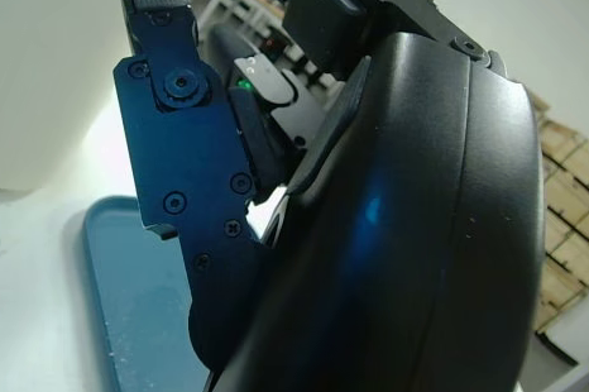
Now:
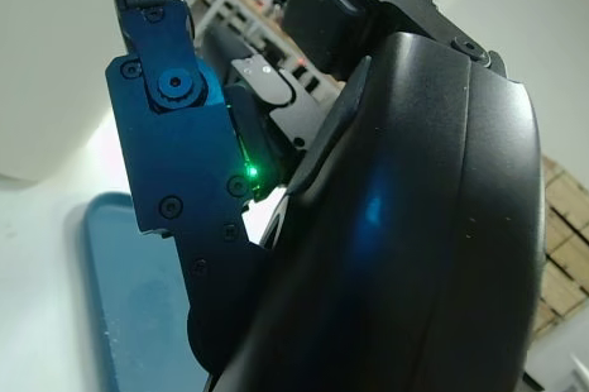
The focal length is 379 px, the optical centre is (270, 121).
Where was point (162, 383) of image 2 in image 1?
out of view
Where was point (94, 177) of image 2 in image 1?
[92, 181]
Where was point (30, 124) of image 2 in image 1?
[14, 131]
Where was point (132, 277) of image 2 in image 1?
[137, 286]
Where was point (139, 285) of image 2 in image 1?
[145, 294]
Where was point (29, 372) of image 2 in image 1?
out of view
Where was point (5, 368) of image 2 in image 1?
out of view
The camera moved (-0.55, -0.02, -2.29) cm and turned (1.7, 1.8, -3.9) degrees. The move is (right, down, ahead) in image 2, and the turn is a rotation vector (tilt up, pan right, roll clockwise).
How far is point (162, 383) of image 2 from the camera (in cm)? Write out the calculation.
Same point in image 1: out of view, so can't triangulate
Estimated depth ≈ 22.4 cm
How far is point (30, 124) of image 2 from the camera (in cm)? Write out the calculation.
Same point in image 1: (14, 131)
Lens distortion: small
Corrected for the turn = (14, 131) rotated by (-1.7, -1.8, 3.9) degrees = (-4, 124)
Shift in x = -4 − 30 = -34 px
Pixels from centre = -4 − 270 = -274 px
Depth = (focal length × move right − pixels from centre × move ahead) ÷ shift = (379 × (-0.55) − (-274) × (-2.29)) ÷ (-34) = (-208.45 − 627.46) ÷ (-34) = -835.91 ÷ (-34) = 24.6 cm
